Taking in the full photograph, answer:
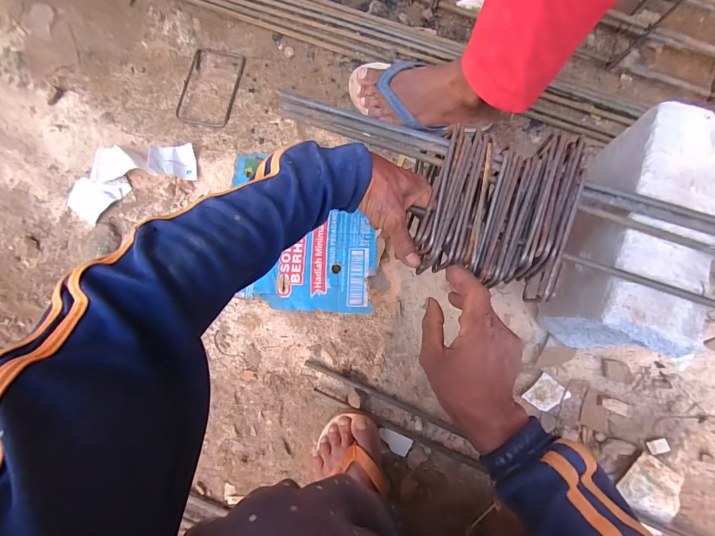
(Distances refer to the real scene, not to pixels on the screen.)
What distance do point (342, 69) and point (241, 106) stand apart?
190 millimetres

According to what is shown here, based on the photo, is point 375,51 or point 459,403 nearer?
point 459,403

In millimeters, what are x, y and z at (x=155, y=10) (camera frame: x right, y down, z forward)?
(-390, -498, 671)

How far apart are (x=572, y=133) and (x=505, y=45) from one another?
25.6 cm

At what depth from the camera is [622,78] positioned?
0.574 metres

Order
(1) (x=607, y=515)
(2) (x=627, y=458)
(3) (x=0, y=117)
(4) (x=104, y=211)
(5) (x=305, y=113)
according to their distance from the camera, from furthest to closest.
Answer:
(3) (x=0, y=117), (4) (x=104, y=211), (2) (x=627, y=458), (5) (x=305, y=113), (1) (x=607, y=515)

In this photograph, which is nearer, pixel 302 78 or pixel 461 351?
pixel 461 351

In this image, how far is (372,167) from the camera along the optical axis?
31.4cm

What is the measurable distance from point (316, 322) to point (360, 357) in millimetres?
89

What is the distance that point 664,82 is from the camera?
1.807 ft

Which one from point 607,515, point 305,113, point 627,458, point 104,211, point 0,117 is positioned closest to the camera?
point 607,515

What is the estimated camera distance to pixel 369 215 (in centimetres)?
33.1

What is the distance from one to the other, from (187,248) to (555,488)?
1.038 feet

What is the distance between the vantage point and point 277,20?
63.4 centimetres

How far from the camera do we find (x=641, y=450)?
495mm

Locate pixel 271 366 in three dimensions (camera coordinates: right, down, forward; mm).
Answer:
(-136, 156, 549)

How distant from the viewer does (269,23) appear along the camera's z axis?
0.636 metres

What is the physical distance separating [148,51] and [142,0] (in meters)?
0.114

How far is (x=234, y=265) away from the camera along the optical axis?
0.268 meters

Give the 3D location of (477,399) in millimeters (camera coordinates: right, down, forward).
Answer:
(99, 108, 285)

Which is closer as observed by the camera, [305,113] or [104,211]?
[305,113]

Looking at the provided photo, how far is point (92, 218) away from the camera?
0.599 metres

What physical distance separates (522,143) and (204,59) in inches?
23.14
